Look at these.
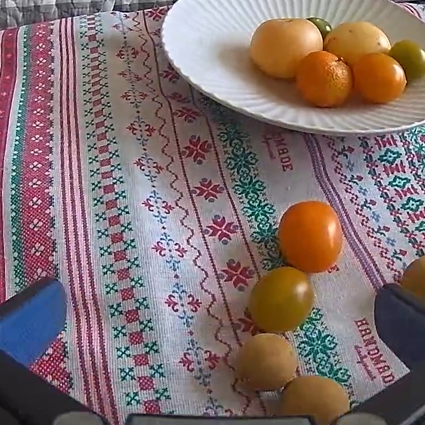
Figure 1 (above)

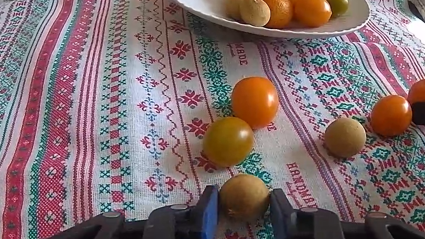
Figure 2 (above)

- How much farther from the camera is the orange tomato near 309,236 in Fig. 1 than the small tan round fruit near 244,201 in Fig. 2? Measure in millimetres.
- 86 mm.
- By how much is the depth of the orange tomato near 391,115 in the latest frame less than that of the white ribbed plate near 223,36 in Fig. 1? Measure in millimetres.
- 141 mm.
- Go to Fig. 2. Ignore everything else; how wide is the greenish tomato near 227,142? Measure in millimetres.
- 31 mm.
